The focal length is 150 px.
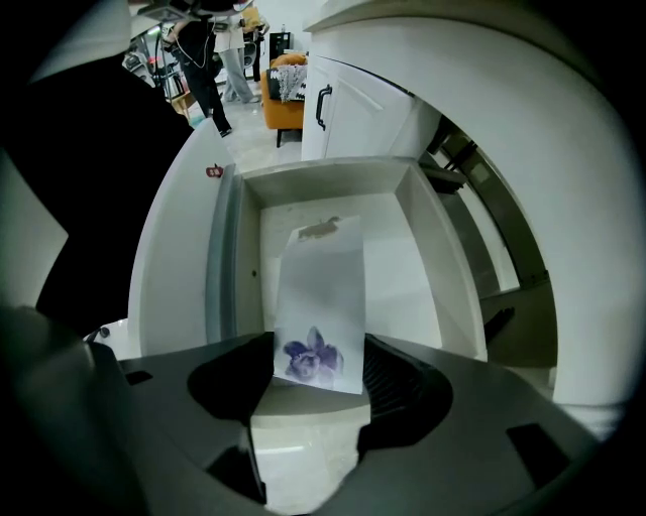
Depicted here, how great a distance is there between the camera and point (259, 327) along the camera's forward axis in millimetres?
153

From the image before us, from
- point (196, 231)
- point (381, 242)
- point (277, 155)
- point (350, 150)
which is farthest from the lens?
point (277, 155)

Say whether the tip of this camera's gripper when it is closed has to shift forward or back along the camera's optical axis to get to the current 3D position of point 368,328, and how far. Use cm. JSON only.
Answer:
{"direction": "forward", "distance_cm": 4.7}

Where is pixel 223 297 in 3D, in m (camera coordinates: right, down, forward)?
(-0.075, 0.030, 0.107)

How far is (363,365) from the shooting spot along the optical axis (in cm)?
7.7

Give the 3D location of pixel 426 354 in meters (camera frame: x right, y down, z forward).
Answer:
(0.047, 0.041, 0.052)

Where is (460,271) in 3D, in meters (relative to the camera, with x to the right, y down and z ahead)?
(0.138, 0.011, 0.116)

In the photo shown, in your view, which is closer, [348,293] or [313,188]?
[348,293]

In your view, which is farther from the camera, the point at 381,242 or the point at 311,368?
the point at 381,242

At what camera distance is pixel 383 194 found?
0.659 feet

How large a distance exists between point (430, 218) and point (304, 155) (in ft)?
2.348

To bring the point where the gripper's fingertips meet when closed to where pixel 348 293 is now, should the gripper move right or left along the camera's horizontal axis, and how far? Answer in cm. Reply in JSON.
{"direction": "right", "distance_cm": 2.4}

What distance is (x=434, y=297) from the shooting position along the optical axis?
6.09 inches

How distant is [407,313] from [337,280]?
122mm

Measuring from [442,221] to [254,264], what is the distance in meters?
0.212

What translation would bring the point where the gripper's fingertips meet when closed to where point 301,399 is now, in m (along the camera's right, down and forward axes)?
(-0.011, 0.087, 0.013)

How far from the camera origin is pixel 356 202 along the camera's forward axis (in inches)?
7.79

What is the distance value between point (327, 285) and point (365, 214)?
0.459ft

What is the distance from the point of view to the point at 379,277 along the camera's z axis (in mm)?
168

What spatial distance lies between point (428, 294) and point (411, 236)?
0.078 m

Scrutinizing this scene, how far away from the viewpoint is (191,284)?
90 millimetres

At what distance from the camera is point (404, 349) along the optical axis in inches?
2.39

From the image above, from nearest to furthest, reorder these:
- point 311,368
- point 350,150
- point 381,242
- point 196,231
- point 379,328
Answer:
point 311,368 → point 196,231 → point 379,328 → point 381,242 → point 350,150

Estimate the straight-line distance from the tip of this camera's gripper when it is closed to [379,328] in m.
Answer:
0.089

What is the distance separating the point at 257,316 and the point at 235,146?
140.4 centimetres

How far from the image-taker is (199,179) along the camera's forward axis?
0.103m

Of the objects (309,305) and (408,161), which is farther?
(408,161)
